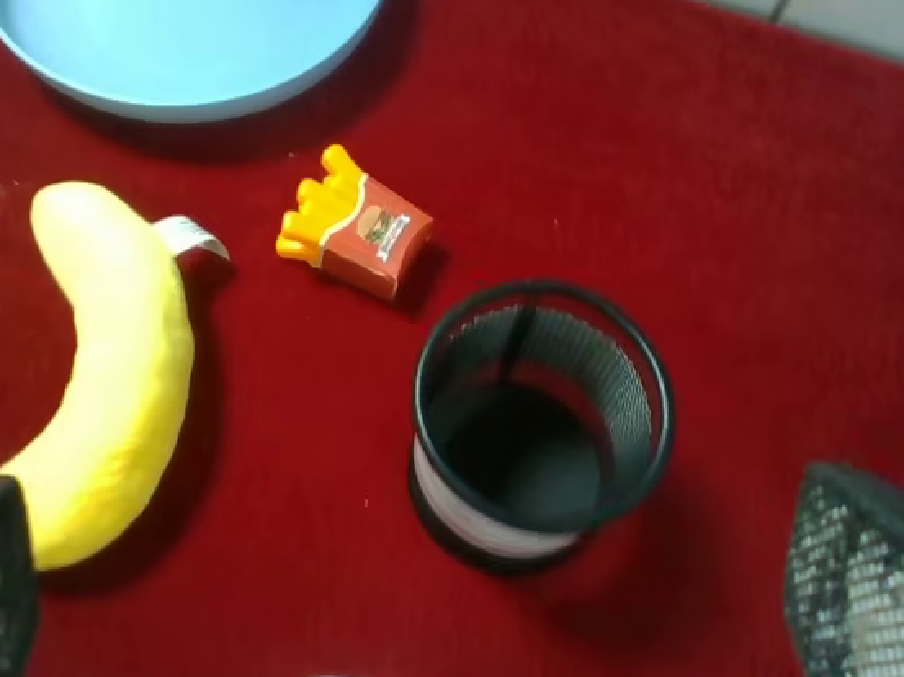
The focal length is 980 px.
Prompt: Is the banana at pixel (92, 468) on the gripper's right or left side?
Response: left

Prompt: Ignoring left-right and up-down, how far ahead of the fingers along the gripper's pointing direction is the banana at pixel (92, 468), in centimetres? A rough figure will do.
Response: 22

